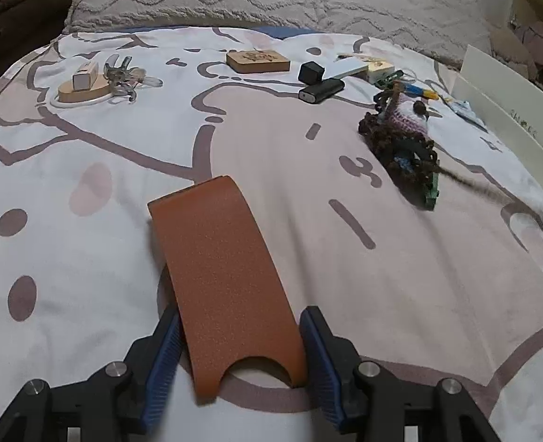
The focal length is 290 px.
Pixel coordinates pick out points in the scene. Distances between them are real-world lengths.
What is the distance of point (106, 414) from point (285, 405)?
6.2 cm

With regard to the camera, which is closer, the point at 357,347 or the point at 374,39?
the point at 357,347

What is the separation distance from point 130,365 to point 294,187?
0.132 meters

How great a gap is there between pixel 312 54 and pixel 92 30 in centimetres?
51.2

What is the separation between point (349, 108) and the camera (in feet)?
0.931

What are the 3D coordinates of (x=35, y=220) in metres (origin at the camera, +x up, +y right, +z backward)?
(0.003, -0.132, -0.123)

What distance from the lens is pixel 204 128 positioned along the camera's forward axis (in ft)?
0.695

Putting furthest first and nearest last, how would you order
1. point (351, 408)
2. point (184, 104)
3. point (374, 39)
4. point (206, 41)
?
point (374, 39) → point (206, 41) → point (184, 104) → point (351, 408)

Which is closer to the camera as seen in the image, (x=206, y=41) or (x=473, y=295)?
(x=473, y=295)

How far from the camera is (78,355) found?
3.38 inches

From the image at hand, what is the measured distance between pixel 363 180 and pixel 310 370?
13.5 centimetres

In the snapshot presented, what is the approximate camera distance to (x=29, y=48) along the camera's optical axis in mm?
375

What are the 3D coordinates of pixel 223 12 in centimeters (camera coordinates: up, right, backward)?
(49.3, -9.6, -54.5)

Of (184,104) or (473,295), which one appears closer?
(473,295)

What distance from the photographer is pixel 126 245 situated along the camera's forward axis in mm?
127

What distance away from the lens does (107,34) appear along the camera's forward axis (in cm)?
38.3

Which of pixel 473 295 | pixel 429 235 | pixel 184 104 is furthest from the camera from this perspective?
pixel 184 104

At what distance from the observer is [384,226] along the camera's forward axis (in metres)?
0.161

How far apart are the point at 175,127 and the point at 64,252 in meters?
0.131

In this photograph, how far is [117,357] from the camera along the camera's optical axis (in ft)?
0.296

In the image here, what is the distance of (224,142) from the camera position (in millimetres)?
200

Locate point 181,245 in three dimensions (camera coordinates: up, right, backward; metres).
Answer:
(-0.010, -0.038, -0.119)

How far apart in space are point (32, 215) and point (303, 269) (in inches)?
6.11
